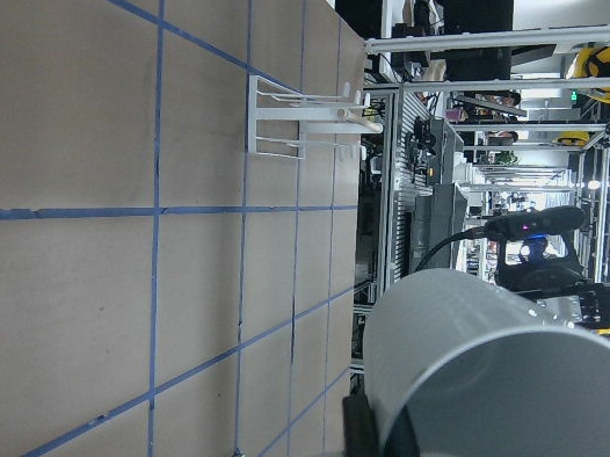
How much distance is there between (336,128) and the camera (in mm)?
1057

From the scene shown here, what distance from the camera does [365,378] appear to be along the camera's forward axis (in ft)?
0.569

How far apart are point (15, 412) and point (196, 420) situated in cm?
34.2

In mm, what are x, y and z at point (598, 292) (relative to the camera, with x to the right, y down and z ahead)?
(215, 47, 381)

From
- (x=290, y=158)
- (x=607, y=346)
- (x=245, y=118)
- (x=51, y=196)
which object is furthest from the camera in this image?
(x=290, y=158)

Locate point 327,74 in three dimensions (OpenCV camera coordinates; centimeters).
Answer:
(5.4, -36.3, 127.0)

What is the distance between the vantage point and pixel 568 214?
468 mm

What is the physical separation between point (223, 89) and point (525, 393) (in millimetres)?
733

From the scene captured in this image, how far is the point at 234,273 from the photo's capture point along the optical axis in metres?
0.907

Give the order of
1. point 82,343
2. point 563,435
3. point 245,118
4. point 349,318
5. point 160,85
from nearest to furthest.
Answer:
1. point 563,435
2. point 82,343
3. point 160,85
4. point 245,118
5. point 349,318

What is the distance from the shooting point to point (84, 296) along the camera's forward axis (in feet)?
1.948

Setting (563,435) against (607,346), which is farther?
(563,435)

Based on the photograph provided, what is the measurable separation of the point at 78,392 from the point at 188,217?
0.903ft

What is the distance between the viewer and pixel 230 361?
911 mm

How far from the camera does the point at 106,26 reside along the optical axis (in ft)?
1.978

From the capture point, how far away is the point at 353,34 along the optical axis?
143.5cm

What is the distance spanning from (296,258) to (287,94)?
0.347m

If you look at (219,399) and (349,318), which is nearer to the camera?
(219,399)

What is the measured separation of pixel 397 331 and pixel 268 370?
0.932 m

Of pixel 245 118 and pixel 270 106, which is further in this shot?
pixel 270 106

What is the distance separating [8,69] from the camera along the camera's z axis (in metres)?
0.495

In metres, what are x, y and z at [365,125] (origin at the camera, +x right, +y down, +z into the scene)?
(0.109, -0.183, 0.956)

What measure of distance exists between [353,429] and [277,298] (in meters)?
0.951
